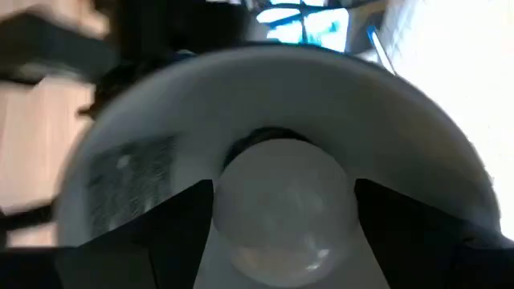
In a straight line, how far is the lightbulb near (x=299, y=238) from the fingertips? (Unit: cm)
2.0

